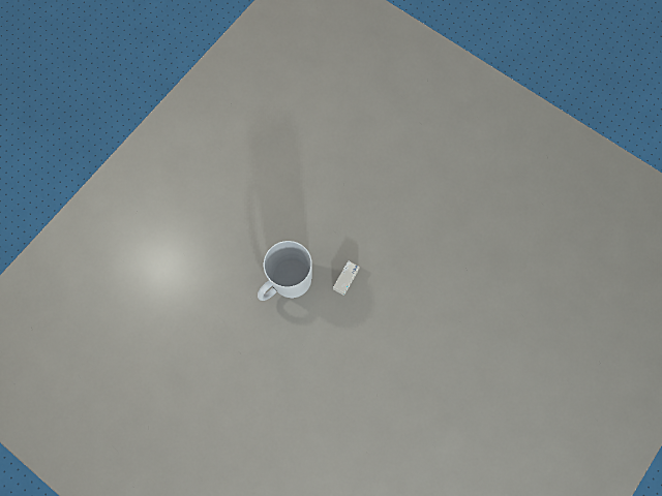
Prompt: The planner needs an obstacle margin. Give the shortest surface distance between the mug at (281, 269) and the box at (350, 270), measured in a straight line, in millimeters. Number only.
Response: 37

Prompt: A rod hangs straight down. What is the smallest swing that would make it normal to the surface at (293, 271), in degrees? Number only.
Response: 0

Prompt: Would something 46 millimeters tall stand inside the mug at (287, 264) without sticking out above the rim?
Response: Yes

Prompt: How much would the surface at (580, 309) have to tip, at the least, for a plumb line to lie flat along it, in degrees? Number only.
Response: 90

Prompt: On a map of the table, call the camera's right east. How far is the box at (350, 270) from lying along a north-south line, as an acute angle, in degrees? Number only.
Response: 31

